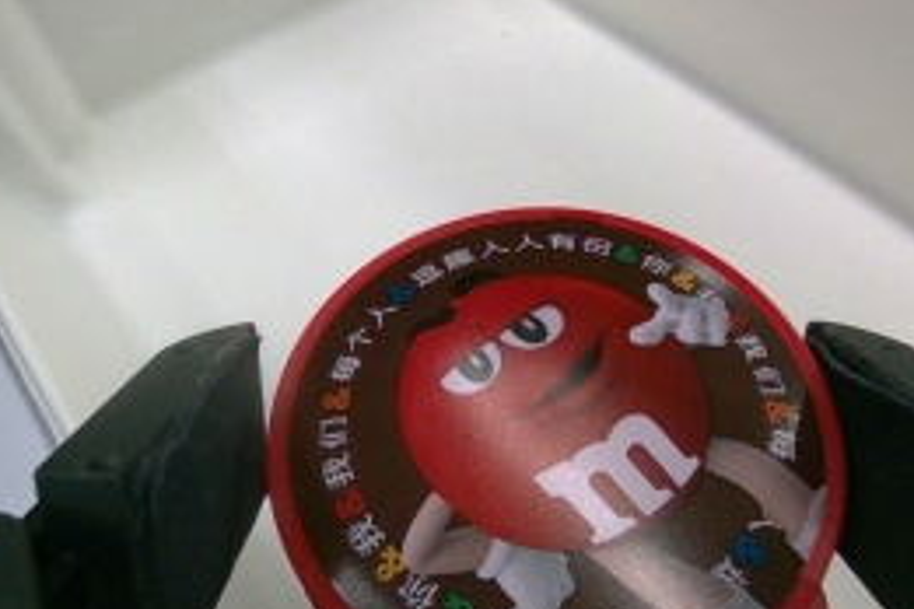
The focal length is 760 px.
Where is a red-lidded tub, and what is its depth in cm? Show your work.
Location: (555, 446)
Endpoints: (269, 466), (843, 486)
Size in the image = √((843 − 269)² + (486 − 466)²) = 574 px
Real size ≈ 5.4 cm
Distance = focal length × real size ÷ size in the image = 760 × 5.4 ÷ 574 = 7.1 cm
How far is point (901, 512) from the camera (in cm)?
7.4
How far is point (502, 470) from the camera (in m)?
0.069
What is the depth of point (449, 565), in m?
0.065
